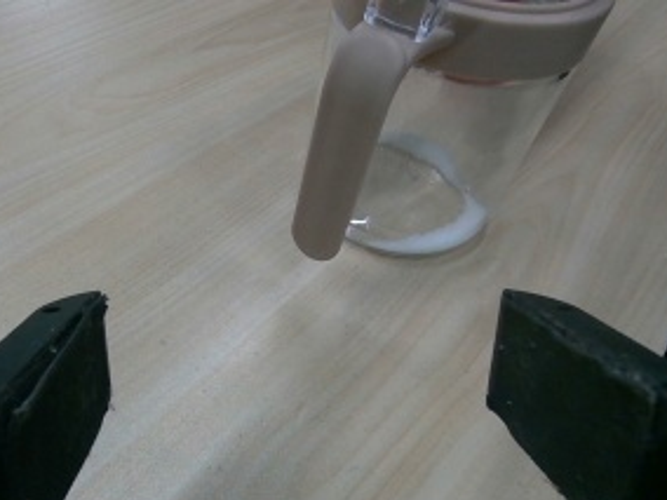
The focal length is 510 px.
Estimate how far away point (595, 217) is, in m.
0.227
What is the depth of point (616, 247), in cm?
21.6
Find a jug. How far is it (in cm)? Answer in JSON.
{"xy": [449, 71], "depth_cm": 13.9}
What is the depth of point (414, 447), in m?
0.155
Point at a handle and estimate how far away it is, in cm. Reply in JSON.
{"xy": [376, 52], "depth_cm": 12.2}
